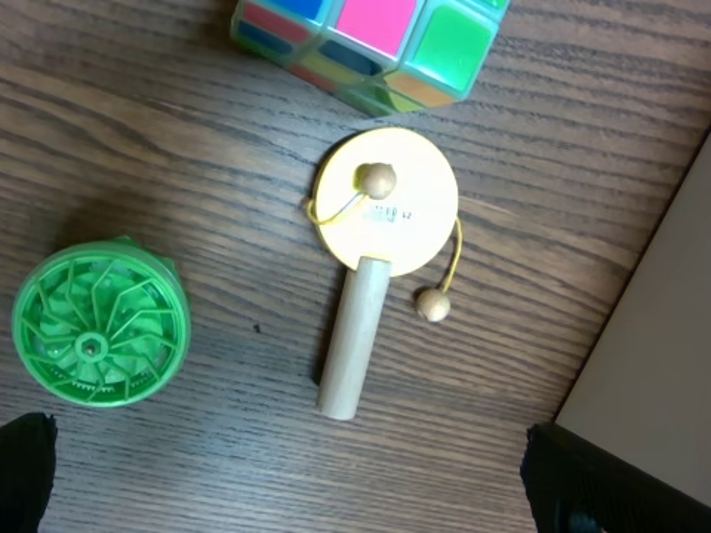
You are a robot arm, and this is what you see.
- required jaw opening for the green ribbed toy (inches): 2.0
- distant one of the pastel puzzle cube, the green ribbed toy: green ribbed toy
